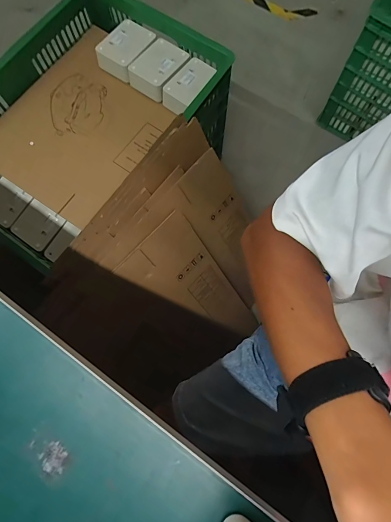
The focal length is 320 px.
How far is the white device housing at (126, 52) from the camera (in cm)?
85.0
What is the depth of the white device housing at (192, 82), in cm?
81.6
